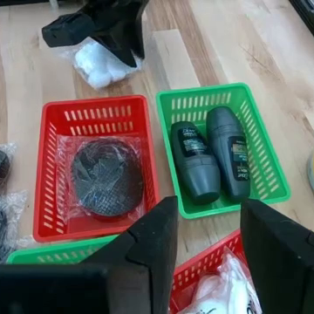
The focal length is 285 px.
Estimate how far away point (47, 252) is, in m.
0.240
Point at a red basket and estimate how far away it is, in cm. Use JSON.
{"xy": [203, 261], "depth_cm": 24.9}
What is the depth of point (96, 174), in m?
0.305
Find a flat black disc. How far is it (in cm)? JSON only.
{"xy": [106, 178], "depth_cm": 30.5}
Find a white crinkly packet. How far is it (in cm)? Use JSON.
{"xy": [99, 64], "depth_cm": 38.0}
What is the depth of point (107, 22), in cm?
32.1
